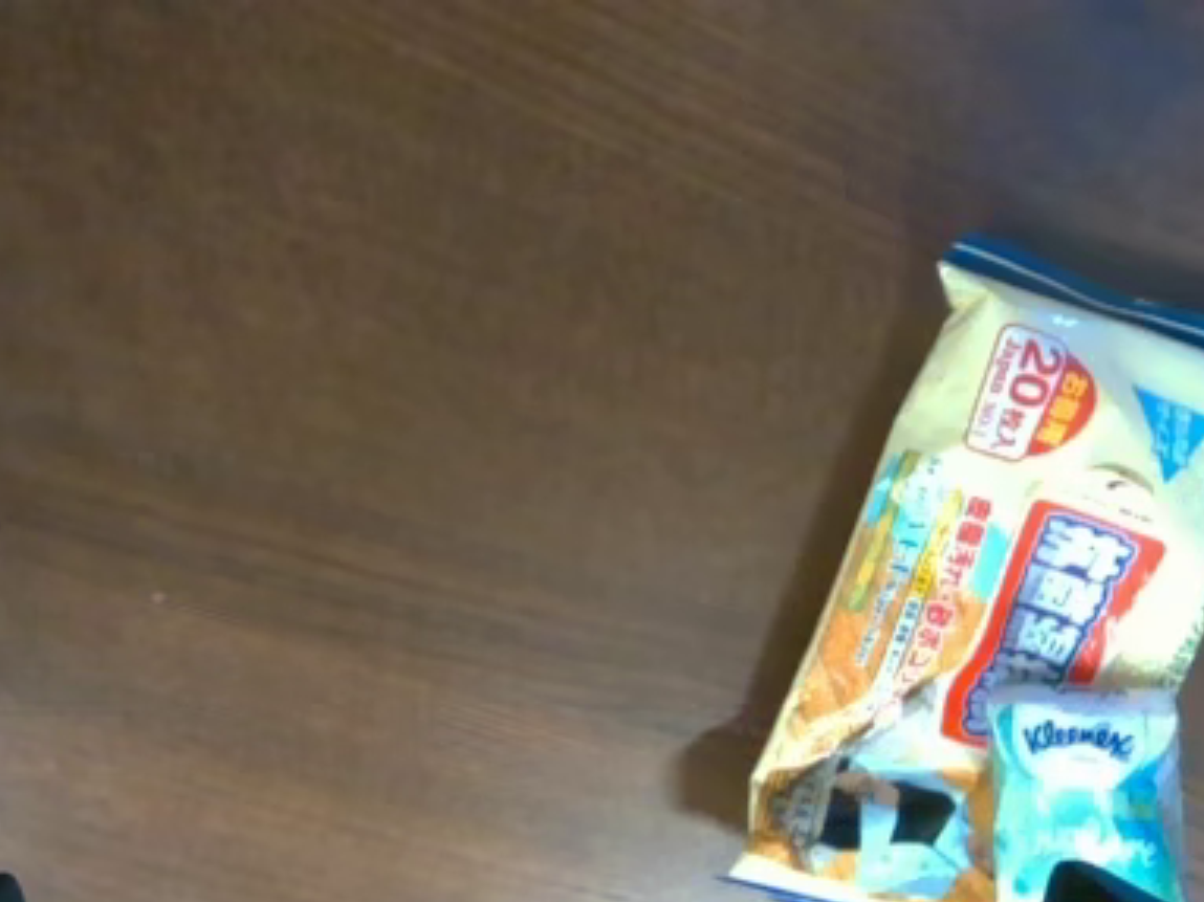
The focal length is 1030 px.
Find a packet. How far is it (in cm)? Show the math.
Position in the image: (1101, 422)
Edges: (848, 555), (1181, 677)
Size in the image = sqrt((1181 - 848)^2 + (677 - 555)^2) = 355 px
Physical size: about 11.7 cm
Distance = focal length * physical size / size in the image = 1030 * 11.7 / 355 = 33.9 cm
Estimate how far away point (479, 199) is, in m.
0.310
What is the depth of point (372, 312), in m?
0.311
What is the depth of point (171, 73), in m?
0.292
